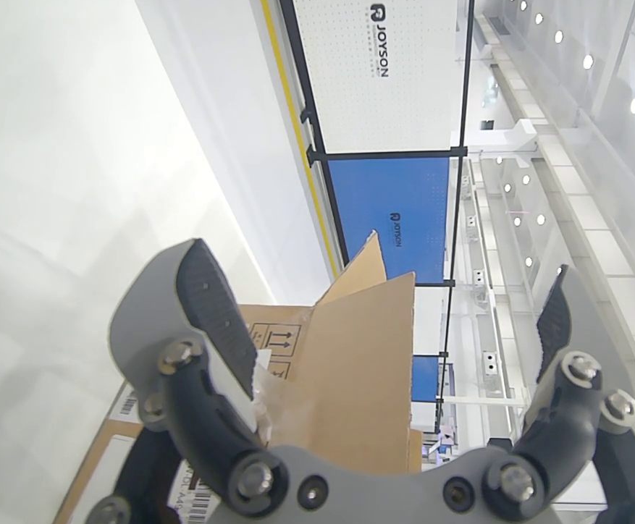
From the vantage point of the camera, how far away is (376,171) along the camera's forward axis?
8.602 feet

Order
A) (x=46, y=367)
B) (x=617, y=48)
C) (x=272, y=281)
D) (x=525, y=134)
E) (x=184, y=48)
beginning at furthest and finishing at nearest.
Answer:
(x=525, y=134) > (x=617, y=48) > (x=272, y=281) > (x=184, y=48) > (x=46, y=367)

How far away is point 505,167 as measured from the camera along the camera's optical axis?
8497mm

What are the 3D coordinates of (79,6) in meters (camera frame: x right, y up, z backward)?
(-0.191, 0.203, -0.290)

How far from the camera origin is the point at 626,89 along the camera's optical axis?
17.406 ft

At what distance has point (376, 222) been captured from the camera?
297.8cm

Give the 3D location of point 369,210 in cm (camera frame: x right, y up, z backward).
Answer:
(44.0, 44.0, -290.3)

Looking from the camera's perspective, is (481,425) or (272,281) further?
(481,425)

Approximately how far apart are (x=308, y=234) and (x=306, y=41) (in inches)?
51.03

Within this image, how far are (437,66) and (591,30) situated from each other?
7452mm

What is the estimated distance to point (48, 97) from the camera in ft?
0.910

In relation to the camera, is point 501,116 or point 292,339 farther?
point 501,116

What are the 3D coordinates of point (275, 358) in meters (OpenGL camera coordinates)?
(-0.038, -0.089, -0.334)

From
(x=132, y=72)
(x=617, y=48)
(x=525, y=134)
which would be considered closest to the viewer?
(x=132, y=72)

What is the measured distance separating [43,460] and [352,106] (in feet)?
7.843

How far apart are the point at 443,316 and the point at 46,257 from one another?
12.543ft

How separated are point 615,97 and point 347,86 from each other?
271.76 inches

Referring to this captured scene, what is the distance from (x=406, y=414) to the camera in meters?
0.216

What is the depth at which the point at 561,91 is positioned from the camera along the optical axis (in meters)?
7.183

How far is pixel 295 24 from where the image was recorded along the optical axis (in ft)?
6.728

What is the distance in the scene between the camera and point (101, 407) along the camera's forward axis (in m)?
0.328

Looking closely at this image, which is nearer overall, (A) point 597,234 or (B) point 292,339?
(B) point 292,339

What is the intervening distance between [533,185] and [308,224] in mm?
7704
